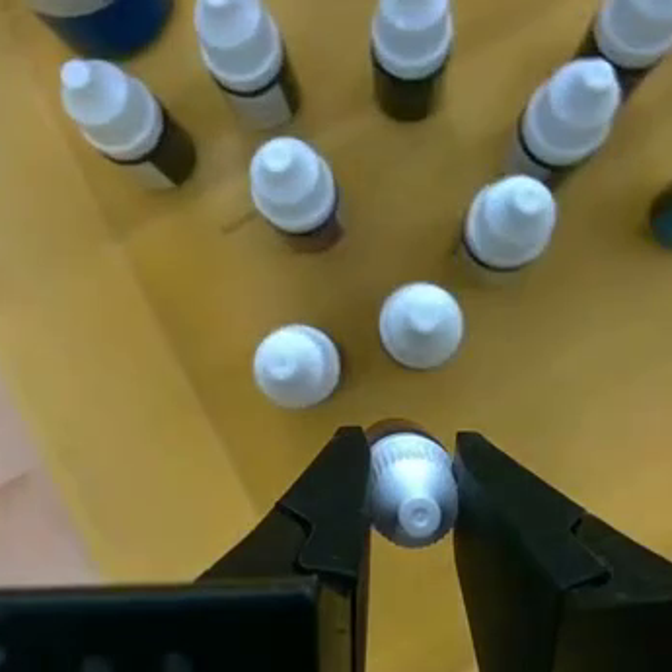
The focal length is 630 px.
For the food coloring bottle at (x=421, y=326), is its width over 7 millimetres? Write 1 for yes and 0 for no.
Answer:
1
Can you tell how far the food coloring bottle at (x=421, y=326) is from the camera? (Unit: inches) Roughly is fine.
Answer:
5
